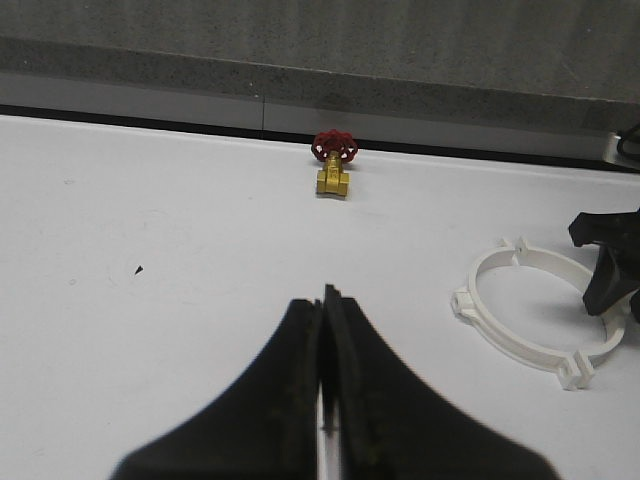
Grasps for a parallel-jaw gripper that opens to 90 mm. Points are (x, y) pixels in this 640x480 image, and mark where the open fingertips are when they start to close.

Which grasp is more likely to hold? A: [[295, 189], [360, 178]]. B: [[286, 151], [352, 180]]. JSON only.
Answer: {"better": "A", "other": "slips"}

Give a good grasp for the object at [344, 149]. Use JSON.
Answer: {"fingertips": [[306, 168], [354, 173]]}

